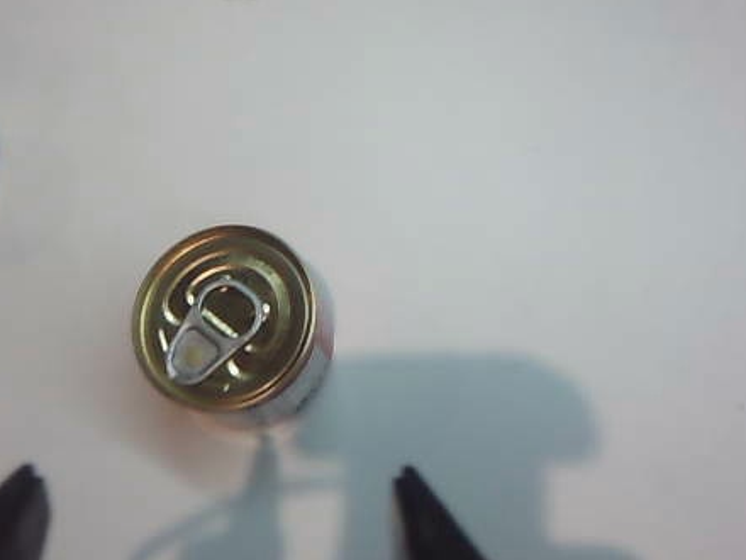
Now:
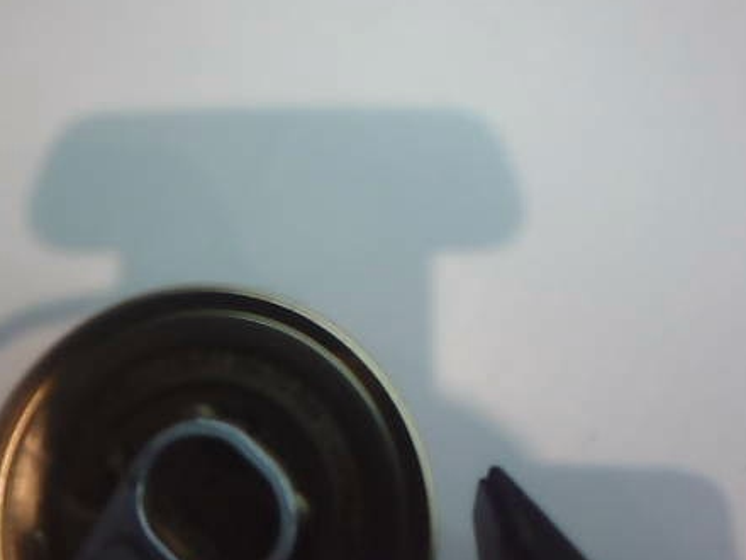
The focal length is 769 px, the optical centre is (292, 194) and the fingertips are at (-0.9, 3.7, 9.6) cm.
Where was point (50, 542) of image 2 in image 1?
[164, 337]
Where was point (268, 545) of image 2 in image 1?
[251, 324]
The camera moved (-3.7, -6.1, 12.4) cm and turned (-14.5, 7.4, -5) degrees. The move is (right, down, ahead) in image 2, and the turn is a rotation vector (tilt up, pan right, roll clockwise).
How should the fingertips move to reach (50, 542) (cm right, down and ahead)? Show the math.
In image 1: (164, 337)
Lens distortion: small
Without the rotation = (164, 337) rotated by (14.5, -7.4, 5) degrees = (57, 126)
Shift in y = 126 − 542 = -416 px
Pixels from centre = 126 − 194 = -68 px
Depth = (focal length × move down − pixels from centre × move ahead) ÷ shift = (769 × (-6.1) − (-68) × 12.4) ÷ (-416) = (-4690.9 − (-843.2)) ÷ (-416) = -3847.7 ÷ (-416) = 9.2 cm
Right of the camera = (x − centre x) × depth ÷ focal length = (50 − 292) × 9.2 ÷ 769 = -2.9 cm
Down from the camera = (y − centre y) × depth ÷ focal length = (542 − 194) × 9.2 ÷ 769 = 4.2 cm
Offset = (right, down, depth) − fingertips = (-2.9, 4.2, 9.2) − (-0.9, 3.7, 9.6) = (-2.0, 0.5, -0.4) cm
If I closed now, would that point be between the fingertips? yes
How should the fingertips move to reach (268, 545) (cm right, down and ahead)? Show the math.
In image 1: (251, 324)
Lens distortion: small
Without the rotation = (251, 324) rotated by (14.5, -7.4, 5) degrees = (148, 120)
Shift in y = 120 − 545 = -425 px
Pixels from centre = 120 − 194 = -74 px
Depth = (focal length × move down − pixels from centre × move ahead) ÷ shift = (769 × (-6.1) − (-74) × 12.4) ÷ (-425) = (-4690.9 − (-917.6)) ÷ (-425) = -3773.3 ÷ (-425) = 8.9 cm
Right of the camera = (x − centre x) × depth ÷ focal length = (268 − 292) × 8.9 ÷ 769 = -0.3 cm
Down from the camera = (y − centre y) × depth ÷ focal length = (545 − 194) × 8.9 ÷ 769 = 4.1 cm
Offset = (right, down, depth) − fingertips = (-0.3, 4.1, 8.9) − (-0.9, 3.7, 9.6) = (0.6, 0.4, -0.7) cm
If I closed now, would that point be between the fingertips? yes
